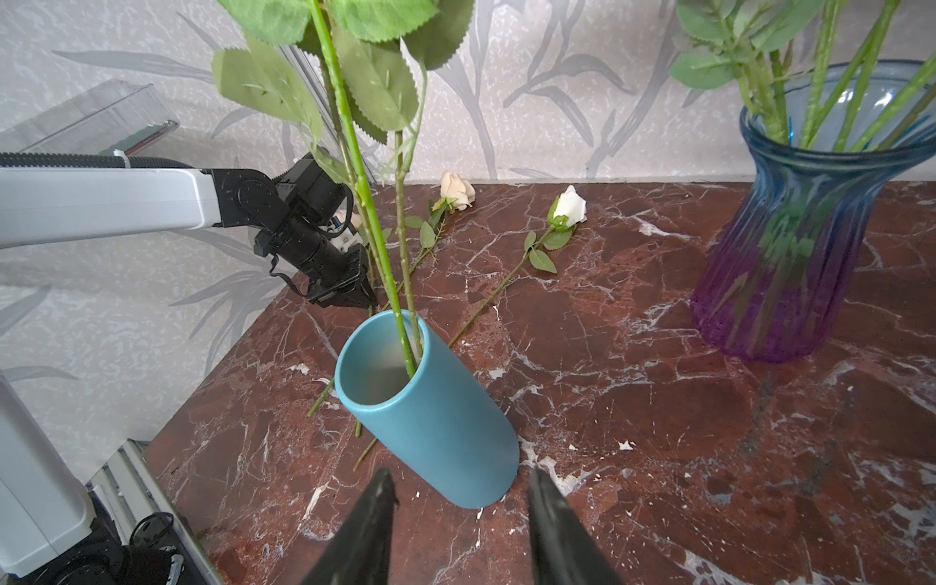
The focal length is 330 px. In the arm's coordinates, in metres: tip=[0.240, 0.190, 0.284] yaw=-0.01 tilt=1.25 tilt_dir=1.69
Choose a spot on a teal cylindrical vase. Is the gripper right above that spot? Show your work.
Teal cylindrical vase: pixel (430, 415)
Where the gripper would land: (568, 577)
Gap right in the image ≈ -0.050 m
Gap up in the image ≈ 0.066 m
Image right, in the arm's axes = (cos(yaw), sin(yaw)) = (cos(-0.01), sin(-0.01)) = (1.000, -0.010)
Image up, in the arm's axes = (-sin(yaw), cos(yaw)) = (0.010, 1.000)
Move = gap right × image right + gap up × image up = -0.050 × (1.000, -0.010) + 0.066 × (0.010, 1.000) = (-0.049, 0.067) m
Target = tip + move = (0.240, 0.190) + (-0.049, 0.067) = (0.191, 0.257) m
Distance to move = √((-0.049)² + 0.067²) = 0.083 m
Lined up (within 0.02 m)? 0.083 ≥ 0.02, so no
